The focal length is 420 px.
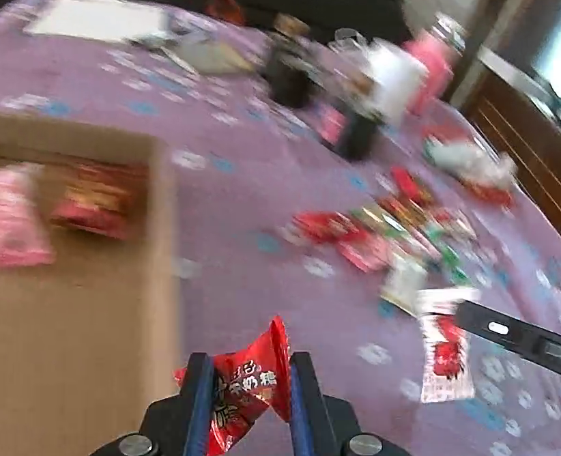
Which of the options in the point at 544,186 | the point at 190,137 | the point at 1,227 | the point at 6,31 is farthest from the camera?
the point at 544,186

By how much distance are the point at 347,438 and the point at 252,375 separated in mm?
39

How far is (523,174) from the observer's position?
117.7cm

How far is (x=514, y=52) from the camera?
1.369 meters

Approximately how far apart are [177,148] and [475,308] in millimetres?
274

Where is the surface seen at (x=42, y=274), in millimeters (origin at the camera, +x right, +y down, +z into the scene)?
(-138, 25, 217)

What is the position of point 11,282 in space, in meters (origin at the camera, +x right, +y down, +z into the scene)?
(-0.152, 0.029, 0.203)

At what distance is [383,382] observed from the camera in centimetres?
26.2

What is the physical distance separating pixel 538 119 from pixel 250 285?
4.199ft

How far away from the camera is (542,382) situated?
0.326 meters

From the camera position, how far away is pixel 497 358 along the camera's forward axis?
326 millimetres

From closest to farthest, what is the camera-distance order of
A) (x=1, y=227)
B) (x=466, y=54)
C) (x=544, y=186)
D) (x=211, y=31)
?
(x=1, y=227) → (x=211, y=31) → (x=544, y=186) → (x=466, y=54)

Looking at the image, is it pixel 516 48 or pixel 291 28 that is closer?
pixel 291 28

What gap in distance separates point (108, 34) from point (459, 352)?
0.555m

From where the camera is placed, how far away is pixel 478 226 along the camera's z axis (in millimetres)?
464

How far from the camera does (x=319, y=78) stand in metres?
0.511

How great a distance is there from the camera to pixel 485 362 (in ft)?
1.036

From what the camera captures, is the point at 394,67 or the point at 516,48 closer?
the point at 394,67

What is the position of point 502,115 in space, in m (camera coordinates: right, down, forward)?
(0.795, -0.410, 1.318)

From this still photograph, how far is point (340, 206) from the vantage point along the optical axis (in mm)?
391

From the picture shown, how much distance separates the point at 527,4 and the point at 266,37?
124.4 centimetres

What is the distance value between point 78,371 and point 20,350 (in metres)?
0.033

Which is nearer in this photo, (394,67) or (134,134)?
(134,134)
